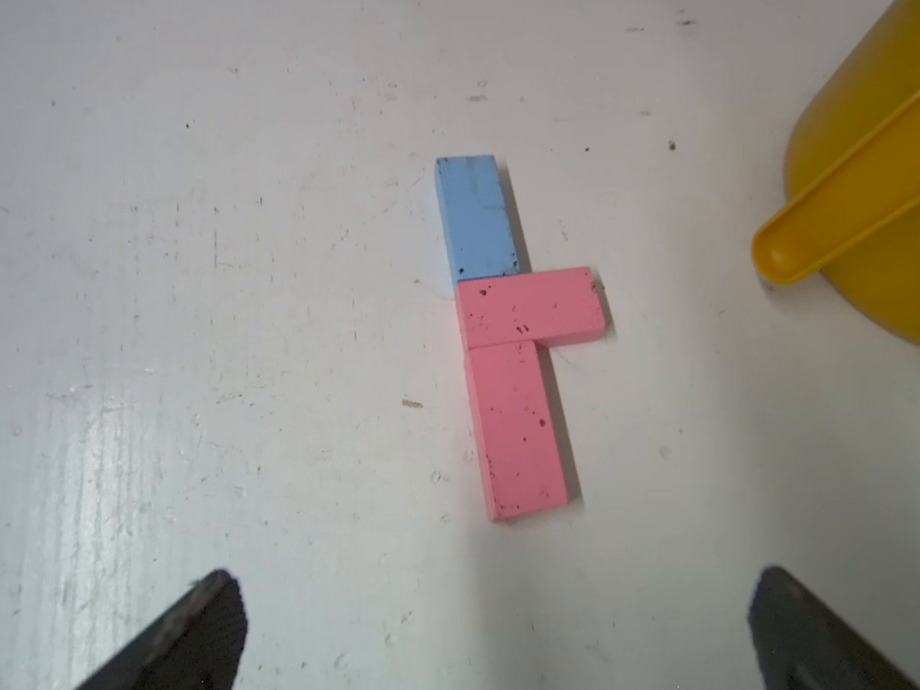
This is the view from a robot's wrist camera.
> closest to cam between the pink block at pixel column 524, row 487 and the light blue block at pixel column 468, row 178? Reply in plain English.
Of the pink block at pixel column 524, row 487 and the light blue block at pixel column 468, row 178, nearest the camera position is the pink block.
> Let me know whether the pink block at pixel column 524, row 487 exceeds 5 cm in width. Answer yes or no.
no
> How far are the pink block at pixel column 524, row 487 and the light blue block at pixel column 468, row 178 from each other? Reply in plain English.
The distance from the pink block at pixel column 524, row 487 to the light blue block at pixel column 468, row 178 is 12.9 cm.
